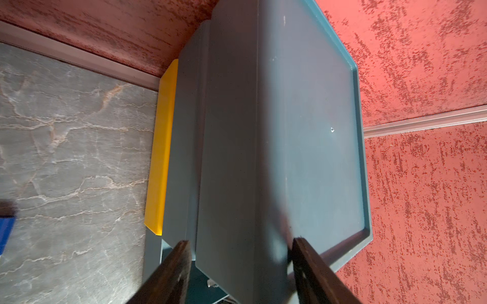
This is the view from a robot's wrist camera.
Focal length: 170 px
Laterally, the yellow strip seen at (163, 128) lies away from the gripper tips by 0.10 meters to the left.
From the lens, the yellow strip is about 0.22 meters away.
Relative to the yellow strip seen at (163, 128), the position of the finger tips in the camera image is lower.
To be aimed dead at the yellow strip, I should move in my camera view up.
